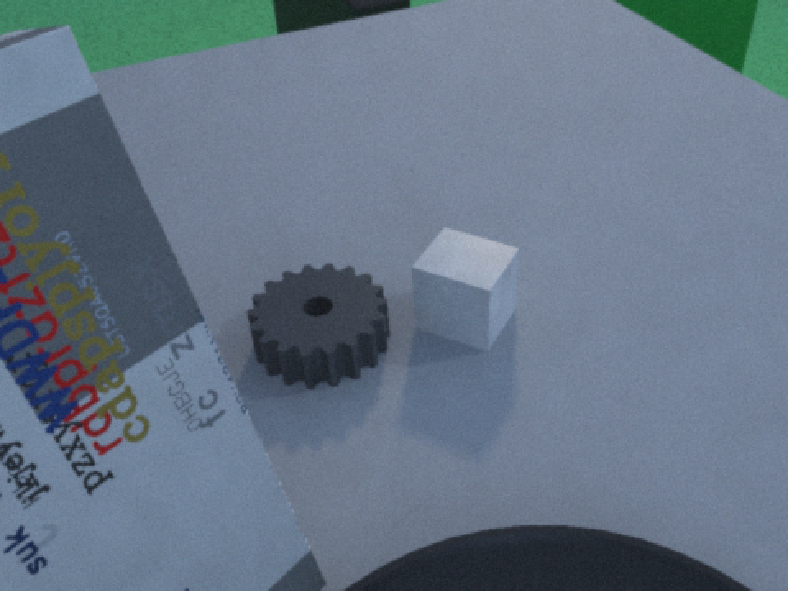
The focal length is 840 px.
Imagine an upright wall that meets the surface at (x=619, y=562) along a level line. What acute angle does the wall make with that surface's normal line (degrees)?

27°

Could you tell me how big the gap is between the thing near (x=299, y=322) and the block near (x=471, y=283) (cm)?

1.1 cm

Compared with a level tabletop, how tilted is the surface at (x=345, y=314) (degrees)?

0°

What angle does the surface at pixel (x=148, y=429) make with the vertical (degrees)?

17°

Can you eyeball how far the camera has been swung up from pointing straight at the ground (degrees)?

49°

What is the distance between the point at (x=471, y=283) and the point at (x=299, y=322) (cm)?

7.2 cm

